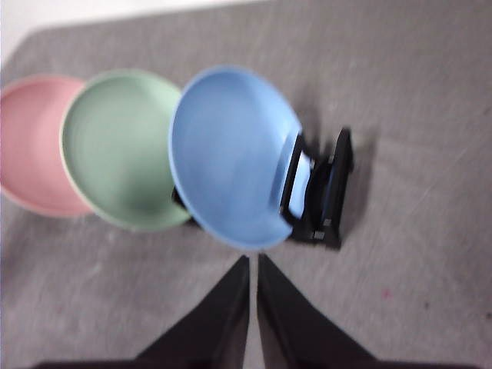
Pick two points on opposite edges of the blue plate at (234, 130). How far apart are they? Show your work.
Physical size ≈ 18.6 cm
Edges: (225, 241), (240, 68)
Size in the image = sqrt((240 - 225)^2 + (241 - 68)^2) = 174 px
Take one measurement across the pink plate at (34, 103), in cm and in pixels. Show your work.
Physical size ≈ 19.1 cm
Edges: (39, 75), (46, 214)
Size in the image = sqrt((46 - 39)^2 + (214 - 75)^2) = 139 px
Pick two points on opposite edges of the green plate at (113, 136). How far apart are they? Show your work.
Physical size ≈ 18.3 cm
Edges: (117, 71), (128, 227)
Size in the image = sqrt((128 - 117)^2 + (227 - 71)^2) = 156 px
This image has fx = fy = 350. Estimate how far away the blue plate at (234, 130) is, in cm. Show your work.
Distance = focal length * physical size / size in the image = 350 * 18.6 / 174 = 37.4 cm
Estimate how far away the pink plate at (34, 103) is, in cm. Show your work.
Distance = focal length * physical size / size in the image = 350 * 19.1 / 139 = 48.1 cm
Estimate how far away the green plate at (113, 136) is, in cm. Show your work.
Distance = focal length * physical size / size in the image = 350 * 18.3 / 156 = 41.1 cm
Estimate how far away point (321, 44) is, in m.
0.561
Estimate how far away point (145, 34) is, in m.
0.734
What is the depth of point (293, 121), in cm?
42.6
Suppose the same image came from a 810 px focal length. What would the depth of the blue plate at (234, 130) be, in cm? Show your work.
Distance = focal length * physical size / size in the image = 810 * 18.6 / 174 = 86.6 cm
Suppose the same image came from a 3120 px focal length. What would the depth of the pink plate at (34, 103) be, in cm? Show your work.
Distance = focal length * physical size / size in the image = 3120 * 19.1 / 139 = 428.7 cm
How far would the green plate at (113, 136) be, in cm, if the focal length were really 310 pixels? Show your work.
Distance = focal length * physical size / size in the image = 310 * 18.3 / 156 = 36.4 cm
